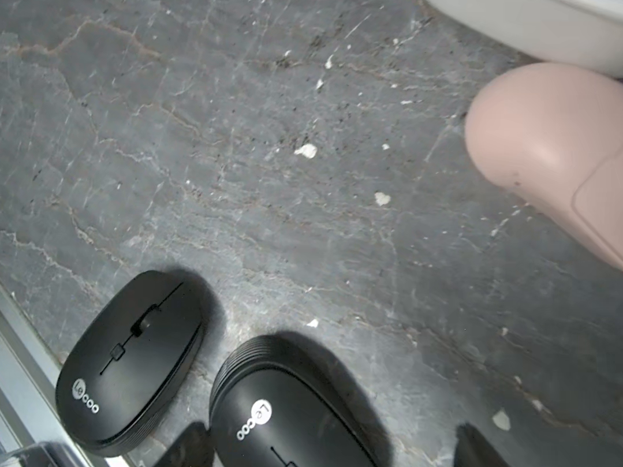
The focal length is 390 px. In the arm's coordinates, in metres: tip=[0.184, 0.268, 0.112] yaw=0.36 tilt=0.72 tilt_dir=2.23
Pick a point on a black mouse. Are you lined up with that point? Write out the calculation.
Black mouse: pixel (127, 365)
Where the gripper would land if lowered vertically: (389, 376)
Error right in the picture: about -0.131 m
Error up in the picture: about 0.003 m
Picture right, in the arm's axes = (cos(yaw), sin(yaw)) = (cos(0.36), sin(0.36)) = (0.936, 0.352)
Picture up, in the arm's axes = (-sin(yaw), cos(yaw)) = (-0.352, 0.936)
Move = error right * picture right + error up * picture up = -0.131 * (0.936, 0.352) + 0.003 * (-0.352, 0.936) = (-0.124, -0.043) m
Goal = tip + move = (0.184, 0.268) + (-0.124, -0.043) = (0.060, 0.225) m
Length of the move = sqrt((-0.124)^2 + (-0.043)^2) = 0.131 m
Lined up (within 0.02 m)? 0.131 >= 0.02, so no
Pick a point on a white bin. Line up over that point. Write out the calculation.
White bin: pixel (547, 14)
Where the gripper would land if lowered vertically: (389, 376)
Error right in the picture: about 0.073 m
Error up in the picture: about 0.138 m
Picture right, in the arm's axes = (cos(yaw), sin(yaw)) = (cos(0.36), sin(0.36)) = (0.936, 0.352)
Picture up, in the arm's axes = (-sin(yaw), cos(yaw)) = (-0.352, 0.936)
Move = error right * picture right + error up * picture up = 0.073 * (0.936, 0.352) + 0.138 * (-0.352, 0.936) = (0.020, 0.155) m
Goal = tip + move = (0.184, 0.268) + (0.020, 0.155) = (0.204, 0.423) m
Length of the move = sqrt(0.020^2 + 0.155^2) = 0.156 m
Lined up already (within 0.02 m)? 0.156 >= 0.02, so no
